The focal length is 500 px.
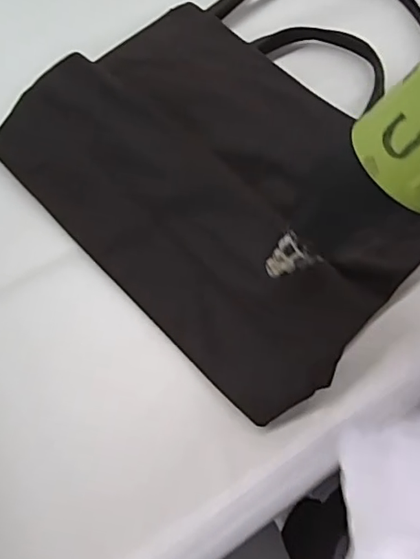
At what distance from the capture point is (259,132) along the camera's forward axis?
493mm

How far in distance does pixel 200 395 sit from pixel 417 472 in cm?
16.9

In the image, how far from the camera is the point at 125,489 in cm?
41.7

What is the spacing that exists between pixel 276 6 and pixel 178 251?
1.187 feet

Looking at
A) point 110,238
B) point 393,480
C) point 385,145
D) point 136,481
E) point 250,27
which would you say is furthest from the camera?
point 250,27

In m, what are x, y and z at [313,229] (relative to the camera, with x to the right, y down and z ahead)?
(0.090, -0.048, 0.446)

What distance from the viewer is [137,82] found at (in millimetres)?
487

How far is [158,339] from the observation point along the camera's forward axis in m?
0.451

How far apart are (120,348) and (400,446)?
0.225 metres

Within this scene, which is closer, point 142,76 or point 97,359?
point 97,359

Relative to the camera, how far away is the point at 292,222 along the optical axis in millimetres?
449

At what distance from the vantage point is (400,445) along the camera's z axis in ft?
1.169

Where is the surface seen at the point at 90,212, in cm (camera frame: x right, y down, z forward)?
(-11.5, -6.6, 46.6)

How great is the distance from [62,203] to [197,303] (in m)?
0.162

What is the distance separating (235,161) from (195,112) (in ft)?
0.224

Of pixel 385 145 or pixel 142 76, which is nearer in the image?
pixel 385 145

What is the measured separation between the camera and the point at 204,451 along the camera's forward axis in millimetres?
432

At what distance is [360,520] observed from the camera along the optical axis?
33.9 centimetres

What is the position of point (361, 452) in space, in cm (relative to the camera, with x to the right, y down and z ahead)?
(9.7, 10.8, 36.6)

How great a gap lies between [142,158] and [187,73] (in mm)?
118

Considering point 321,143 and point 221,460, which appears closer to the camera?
point 221,460

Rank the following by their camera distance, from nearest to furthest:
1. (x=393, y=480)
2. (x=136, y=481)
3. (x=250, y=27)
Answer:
(x=393, y=480)
(x=136, y=481)
(x=250, y=27)

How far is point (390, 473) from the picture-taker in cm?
34.6
